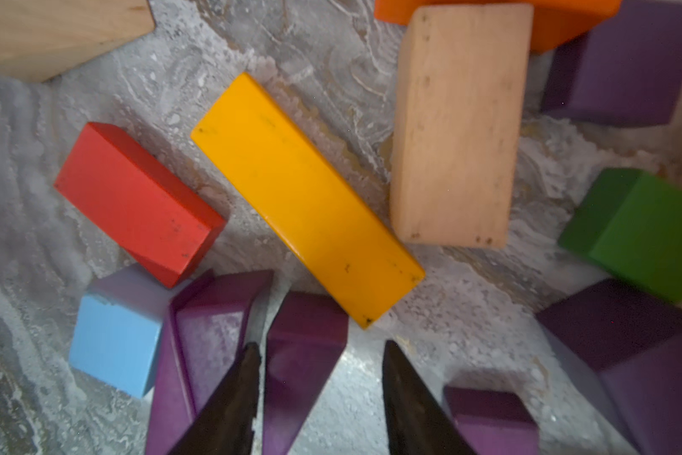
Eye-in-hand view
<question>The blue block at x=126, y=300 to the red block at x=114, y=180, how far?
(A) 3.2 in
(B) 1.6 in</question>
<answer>B</answer>
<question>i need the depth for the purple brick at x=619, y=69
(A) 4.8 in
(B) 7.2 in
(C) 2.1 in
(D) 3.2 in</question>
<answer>D</answer>
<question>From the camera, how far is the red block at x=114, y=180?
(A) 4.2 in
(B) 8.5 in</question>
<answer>A</answer>
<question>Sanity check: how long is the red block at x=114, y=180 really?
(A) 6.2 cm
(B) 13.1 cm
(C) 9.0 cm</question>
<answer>A</answer>
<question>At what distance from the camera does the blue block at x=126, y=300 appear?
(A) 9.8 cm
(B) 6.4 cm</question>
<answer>A</answer>
